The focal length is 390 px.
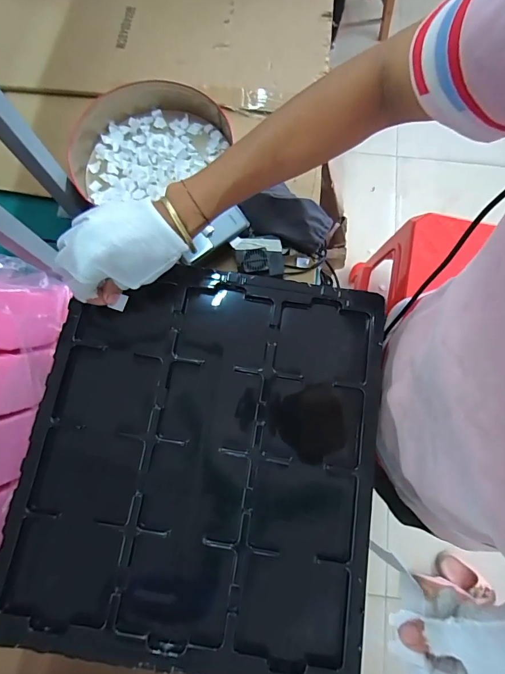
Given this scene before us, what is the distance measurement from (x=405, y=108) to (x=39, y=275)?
0.428 meters

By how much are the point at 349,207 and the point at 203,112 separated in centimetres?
101.4

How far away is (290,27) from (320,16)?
69 millimetres

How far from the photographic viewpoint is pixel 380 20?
158.0 cm

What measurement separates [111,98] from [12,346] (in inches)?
19.51

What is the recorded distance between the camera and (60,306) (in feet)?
1.659

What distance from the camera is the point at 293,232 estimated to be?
636 millimetres

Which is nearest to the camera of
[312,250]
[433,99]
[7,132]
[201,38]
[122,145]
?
[433,99]

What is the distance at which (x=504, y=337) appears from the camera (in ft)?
0.715

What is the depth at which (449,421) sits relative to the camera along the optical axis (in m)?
0.268

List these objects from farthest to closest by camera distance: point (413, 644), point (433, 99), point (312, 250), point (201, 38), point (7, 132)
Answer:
point (201, 38) > point (312, 250) > point (7, 132) > point (413, 644) > point (433, 99)

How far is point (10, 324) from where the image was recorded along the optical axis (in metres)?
0.461

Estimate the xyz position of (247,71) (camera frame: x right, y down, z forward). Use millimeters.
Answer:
(-9, -527, 751)

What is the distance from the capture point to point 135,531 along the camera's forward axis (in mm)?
378

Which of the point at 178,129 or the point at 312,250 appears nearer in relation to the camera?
the point at 312,250

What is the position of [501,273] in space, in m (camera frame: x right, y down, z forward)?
(0.142, -0.038, 0.220)

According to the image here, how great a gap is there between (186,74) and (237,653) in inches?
35.92

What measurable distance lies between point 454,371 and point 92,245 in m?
0.314

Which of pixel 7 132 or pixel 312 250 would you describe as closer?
pixel 7 132

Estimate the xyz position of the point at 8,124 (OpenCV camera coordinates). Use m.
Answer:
(-0.306, -0.270, 0.491)

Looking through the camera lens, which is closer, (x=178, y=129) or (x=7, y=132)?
(x=7, y=132)

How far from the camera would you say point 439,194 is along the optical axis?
1.451 metres

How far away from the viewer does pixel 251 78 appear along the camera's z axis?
0.752 metres
